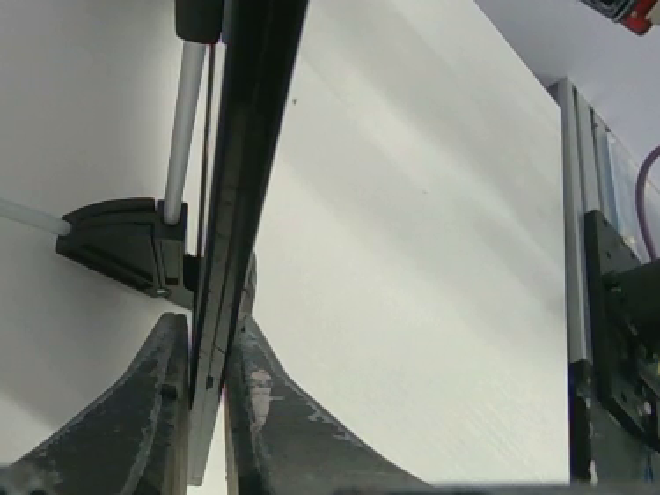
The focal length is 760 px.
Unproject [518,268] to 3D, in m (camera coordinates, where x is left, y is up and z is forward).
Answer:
(-0.116, -0.013, 0.504)

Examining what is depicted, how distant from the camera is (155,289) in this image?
25.4 centimetres

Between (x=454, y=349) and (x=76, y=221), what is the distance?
0.736 ft

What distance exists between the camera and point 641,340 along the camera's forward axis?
56.0 cm

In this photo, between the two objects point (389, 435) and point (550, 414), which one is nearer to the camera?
point (389, 435)

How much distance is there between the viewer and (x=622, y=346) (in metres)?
0.54

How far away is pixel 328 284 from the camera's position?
0.34m

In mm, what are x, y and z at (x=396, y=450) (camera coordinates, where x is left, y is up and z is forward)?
(-26, -84, 326)

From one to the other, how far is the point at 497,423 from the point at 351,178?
143 mm

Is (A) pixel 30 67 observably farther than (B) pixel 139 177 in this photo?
No

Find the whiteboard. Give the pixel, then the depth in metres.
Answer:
(409, 215), 0.425 metres

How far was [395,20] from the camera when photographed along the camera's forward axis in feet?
1.75

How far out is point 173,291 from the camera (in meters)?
0.26

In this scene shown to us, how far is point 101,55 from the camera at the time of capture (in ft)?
0.95

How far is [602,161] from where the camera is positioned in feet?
2.49

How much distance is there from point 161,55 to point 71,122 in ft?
0.24

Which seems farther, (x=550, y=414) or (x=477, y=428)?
(x=550, y=414)

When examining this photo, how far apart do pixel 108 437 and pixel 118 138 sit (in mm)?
212
